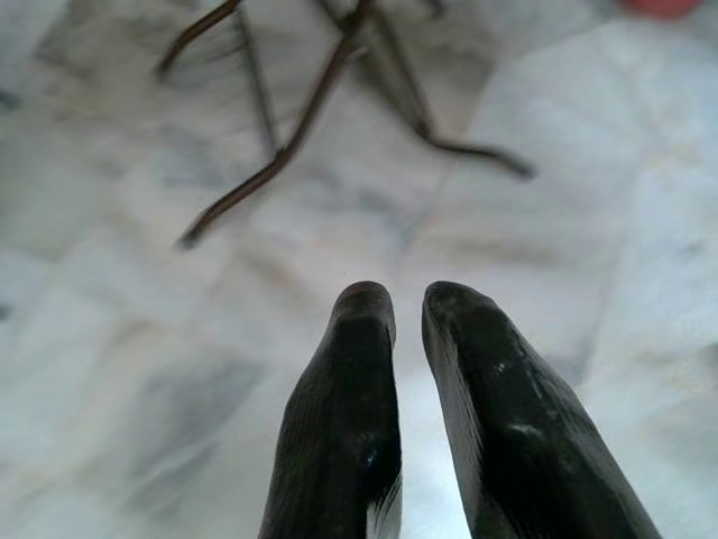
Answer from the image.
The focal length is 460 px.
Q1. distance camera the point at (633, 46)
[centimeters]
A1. 93.3 centimeters

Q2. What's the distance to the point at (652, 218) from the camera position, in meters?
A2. 0.803 meters

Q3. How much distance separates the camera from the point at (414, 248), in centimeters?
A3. 79.2 centimeters

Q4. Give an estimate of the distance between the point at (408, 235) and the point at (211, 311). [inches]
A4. 14.5 inches

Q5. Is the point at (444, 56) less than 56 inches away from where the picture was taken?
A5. yes

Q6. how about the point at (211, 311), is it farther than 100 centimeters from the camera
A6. no

